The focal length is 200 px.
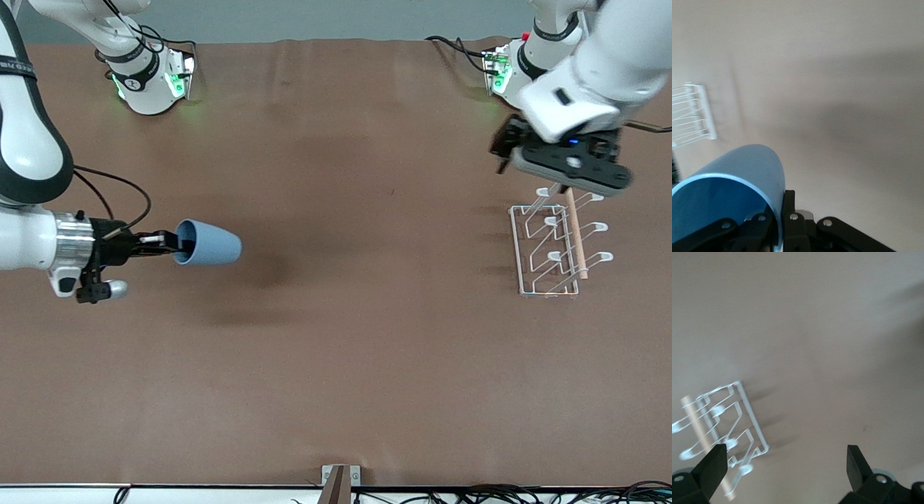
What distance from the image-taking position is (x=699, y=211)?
160 mm

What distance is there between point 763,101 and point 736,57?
0.525 ft

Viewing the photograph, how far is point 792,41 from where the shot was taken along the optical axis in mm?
451

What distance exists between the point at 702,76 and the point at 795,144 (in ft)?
1.655

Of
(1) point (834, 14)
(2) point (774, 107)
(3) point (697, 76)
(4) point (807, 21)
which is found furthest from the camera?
(3) point (697, 76)

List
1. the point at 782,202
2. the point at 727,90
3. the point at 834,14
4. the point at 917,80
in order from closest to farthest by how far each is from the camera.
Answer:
1. the point at 782,202
2. the point at 917,80
3. the point at 834,14
4. the point at 727,90

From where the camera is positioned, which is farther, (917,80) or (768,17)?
(768,17)

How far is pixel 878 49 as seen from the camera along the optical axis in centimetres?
34.0

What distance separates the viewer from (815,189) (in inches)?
22.22

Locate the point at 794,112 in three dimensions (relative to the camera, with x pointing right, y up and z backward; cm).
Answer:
(-1.0, 3.3, -52.1)

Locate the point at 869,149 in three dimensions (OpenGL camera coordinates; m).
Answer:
(0.145, -0.048, -0.412)

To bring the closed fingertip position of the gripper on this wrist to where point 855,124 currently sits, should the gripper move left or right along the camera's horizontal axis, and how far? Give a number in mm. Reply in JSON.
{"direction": "right", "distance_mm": 129}

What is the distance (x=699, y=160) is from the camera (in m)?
1.165

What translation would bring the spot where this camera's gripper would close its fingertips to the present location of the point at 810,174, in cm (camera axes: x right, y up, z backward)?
(4.6, -7.3, -39.4)

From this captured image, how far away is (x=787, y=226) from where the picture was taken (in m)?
0.109

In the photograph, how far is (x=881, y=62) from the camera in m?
0.343

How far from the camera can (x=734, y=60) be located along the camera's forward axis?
24.30 inches

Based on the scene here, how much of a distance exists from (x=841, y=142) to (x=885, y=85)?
157 millimetres

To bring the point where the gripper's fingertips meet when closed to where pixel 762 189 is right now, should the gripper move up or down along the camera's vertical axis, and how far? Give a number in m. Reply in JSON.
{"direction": "up", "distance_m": 0.022}

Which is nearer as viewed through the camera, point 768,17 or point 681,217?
point 681,217

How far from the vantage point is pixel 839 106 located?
1.395 ft

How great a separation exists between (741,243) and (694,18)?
0.802m

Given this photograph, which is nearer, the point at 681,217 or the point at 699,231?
the point at 699,231

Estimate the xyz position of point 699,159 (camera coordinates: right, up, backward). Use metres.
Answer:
(-0.573, -0.193, -1.165)

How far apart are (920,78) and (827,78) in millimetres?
171

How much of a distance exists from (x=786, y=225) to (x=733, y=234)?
2.8cm

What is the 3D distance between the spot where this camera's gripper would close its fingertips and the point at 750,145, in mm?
55
